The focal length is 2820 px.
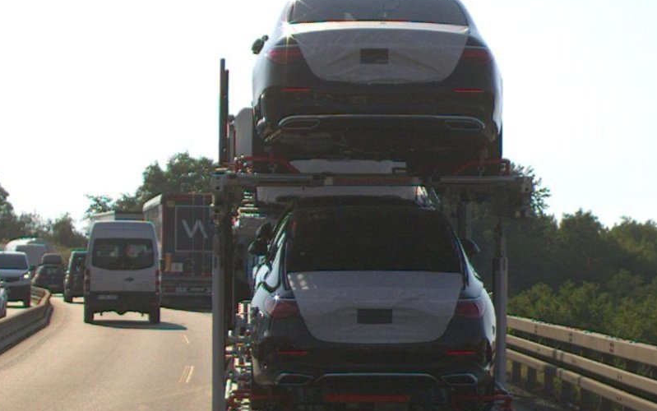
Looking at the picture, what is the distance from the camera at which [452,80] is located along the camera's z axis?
20.2 meters

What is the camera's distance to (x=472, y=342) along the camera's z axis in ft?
66.2

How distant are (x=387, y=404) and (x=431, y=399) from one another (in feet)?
1.14

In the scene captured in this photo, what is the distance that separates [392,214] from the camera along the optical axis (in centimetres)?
2264

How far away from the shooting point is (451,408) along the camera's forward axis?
2204 cm

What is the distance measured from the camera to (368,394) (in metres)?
22.0

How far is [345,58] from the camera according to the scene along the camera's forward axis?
20272 mm

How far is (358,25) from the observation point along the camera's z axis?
20.4 metres

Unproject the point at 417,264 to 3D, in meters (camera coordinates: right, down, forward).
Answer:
(0.64, 0.42, 20.43)

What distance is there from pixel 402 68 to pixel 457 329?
1.90 m

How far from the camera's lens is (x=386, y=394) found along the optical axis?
22.0 metres

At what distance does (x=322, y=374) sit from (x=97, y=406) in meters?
11.4

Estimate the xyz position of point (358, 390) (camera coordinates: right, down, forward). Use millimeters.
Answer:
(234, 1477, 22593)

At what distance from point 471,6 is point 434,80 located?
64 centimetres

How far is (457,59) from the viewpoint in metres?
20.2

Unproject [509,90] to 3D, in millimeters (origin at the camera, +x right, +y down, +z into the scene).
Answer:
(1302, -822, 20248)
